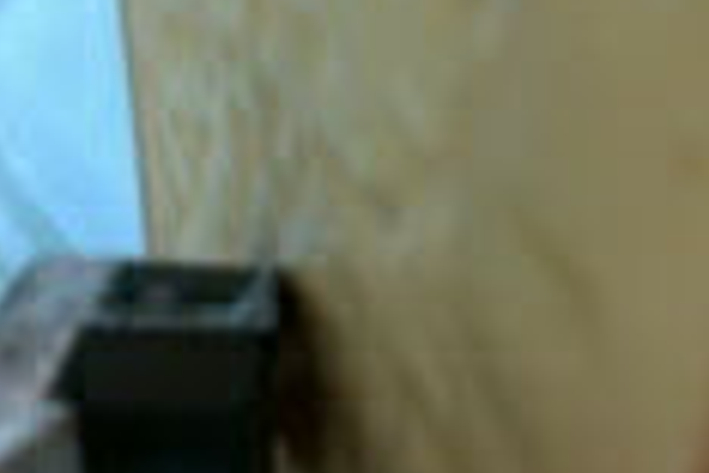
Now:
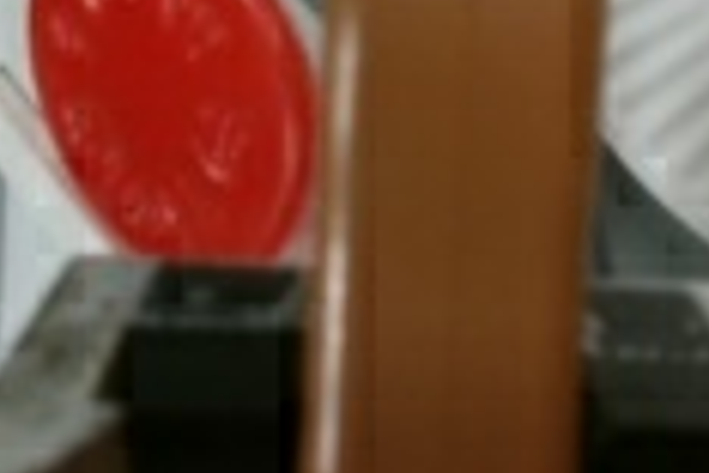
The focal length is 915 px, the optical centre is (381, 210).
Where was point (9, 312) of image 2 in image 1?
out of view
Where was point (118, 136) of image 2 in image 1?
out of view
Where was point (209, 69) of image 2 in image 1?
out of view
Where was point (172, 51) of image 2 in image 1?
out of view
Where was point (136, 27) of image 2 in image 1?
out of view
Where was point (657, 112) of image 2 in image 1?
out of view
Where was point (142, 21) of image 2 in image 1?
out of view
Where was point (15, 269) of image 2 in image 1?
out of view
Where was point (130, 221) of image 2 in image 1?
out of view
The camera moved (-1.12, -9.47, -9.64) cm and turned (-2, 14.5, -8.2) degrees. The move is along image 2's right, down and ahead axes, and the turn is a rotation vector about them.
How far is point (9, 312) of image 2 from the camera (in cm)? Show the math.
In image 1: out of view, so can't triangulate
Estimated depth ≈ 20.0 cm
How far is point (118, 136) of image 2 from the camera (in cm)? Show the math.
In image 1: out of view, so can't triangulate
Estimated depth ≈ 15.7 cm
